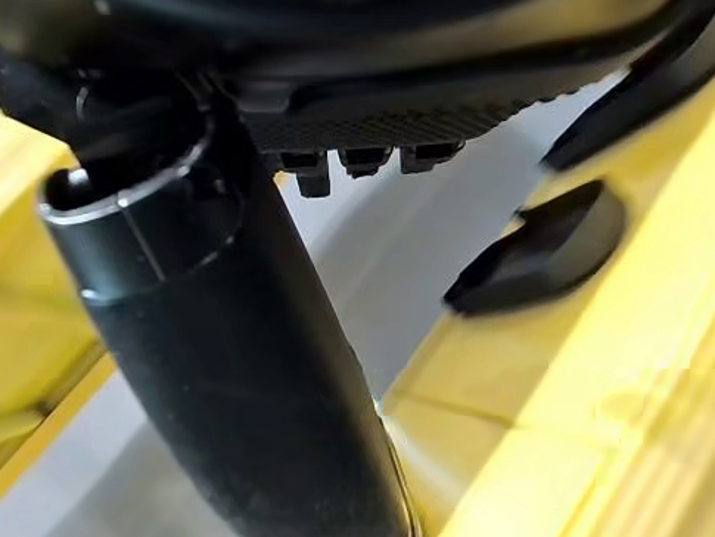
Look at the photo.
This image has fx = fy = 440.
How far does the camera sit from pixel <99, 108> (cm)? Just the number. 5.5
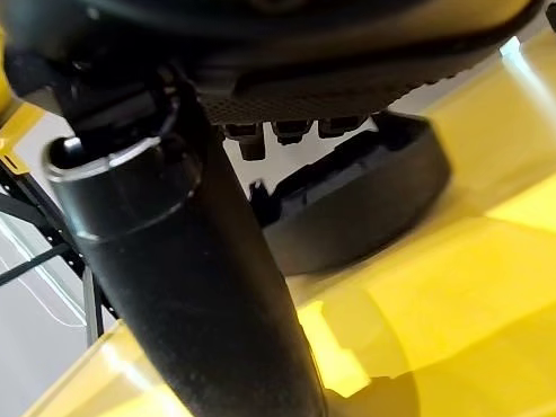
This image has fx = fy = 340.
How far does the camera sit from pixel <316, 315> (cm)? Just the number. 16.1
